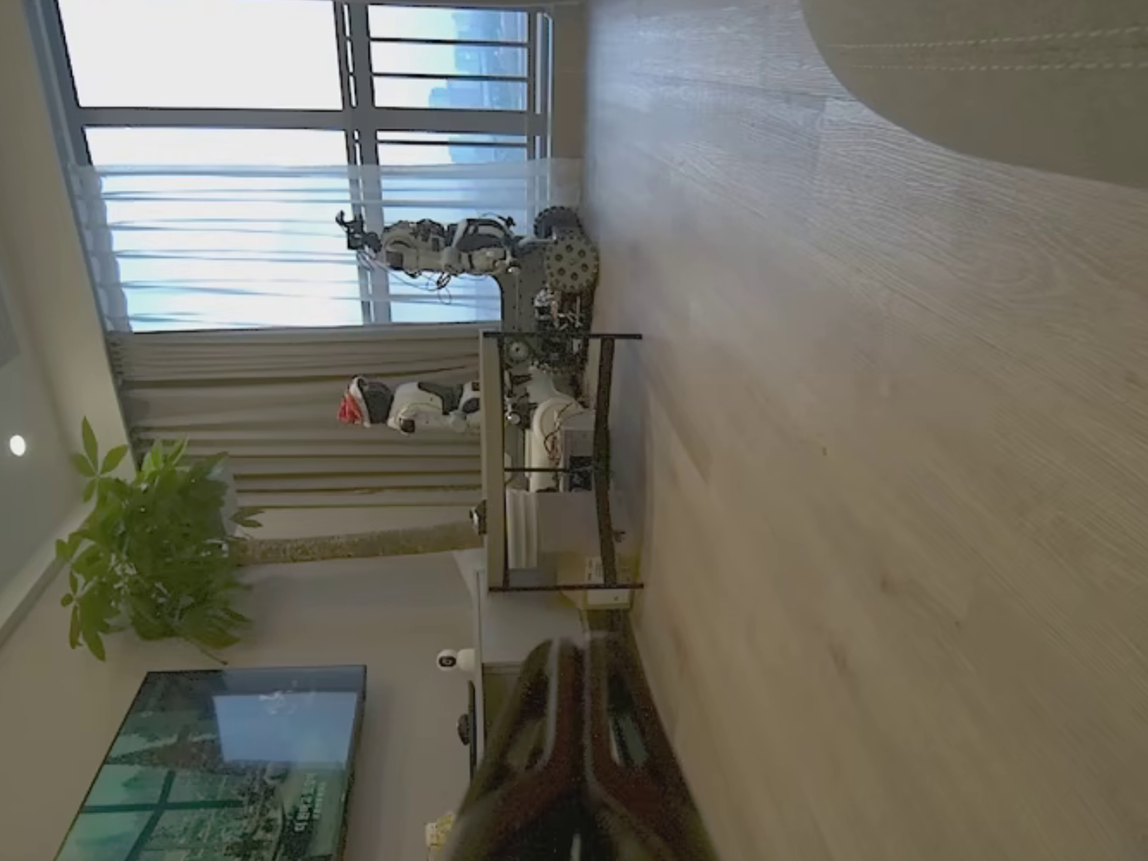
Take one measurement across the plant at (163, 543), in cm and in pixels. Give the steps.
Physical size ≈ 74.2 cm
Opposite edges: (61, 536), (235, 548)
Size in pixels = √((235 - 61)² + (548 - 536)²) = 174 px
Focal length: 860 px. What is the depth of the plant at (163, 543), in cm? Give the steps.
Depth = focal length · physical size / size in pixels = 860 · 74.2 / 174 = 366.7 cm
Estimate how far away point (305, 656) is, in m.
3.160
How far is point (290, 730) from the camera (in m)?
2.848
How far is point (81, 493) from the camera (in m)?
4.120
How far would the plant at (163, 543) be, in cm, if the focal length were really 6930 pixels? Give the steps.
Depth = focal length · physical size / size in pixels = 6930 · 74.2 / 174 = 2955.2 cm
